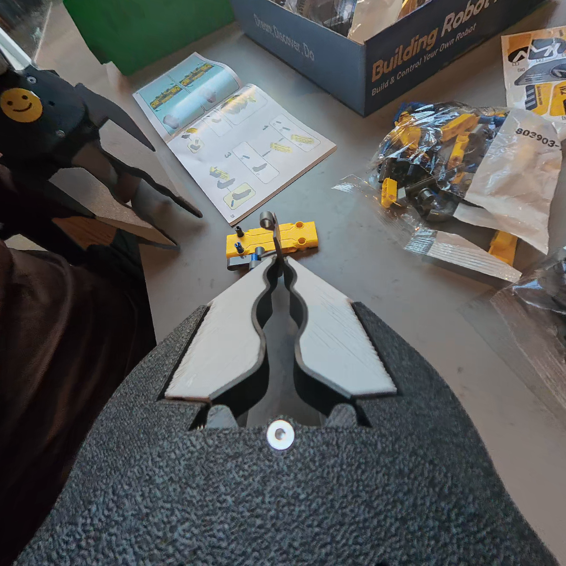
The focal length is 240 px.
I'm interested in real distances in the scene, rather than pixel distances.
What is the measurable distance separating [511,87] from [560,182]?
0.351 ft

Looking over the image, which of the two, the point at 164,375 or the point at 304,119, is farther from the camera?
the point at 304,119

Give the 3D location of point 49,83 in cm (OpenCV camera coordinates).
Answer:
(-18.0, -15.4, 18.3)

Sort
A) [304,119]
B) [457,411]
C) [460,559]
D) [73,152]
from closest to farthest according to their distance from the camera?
[460,559] → [457,411] → [73,152] → [304,119]

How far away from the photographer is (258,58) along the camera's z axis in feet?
1.097

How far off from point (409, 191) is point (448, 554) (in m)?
0.188

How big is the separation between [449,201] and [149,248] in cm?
25.8

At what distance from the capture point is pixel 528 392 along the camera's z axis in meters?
0.120

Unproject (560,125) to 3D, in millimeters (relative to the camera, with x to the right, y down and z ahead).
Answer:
(186, -105, 159)

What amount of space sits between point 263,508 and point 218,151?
0.300 metres

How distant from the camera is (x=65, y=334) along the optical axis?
239 millimetres

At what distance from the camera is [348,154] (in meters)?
0.219

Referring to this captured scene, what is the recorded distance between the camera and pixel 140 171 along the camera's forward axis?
0.204m

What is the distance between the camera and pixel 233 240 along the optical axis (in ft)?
0.625

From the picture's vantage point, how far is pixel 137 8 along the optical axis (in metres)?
0.367

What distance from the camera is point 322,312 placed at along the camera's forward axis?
0.092 meters

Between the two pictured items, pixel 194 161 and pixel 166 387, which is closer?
pixel 166 387
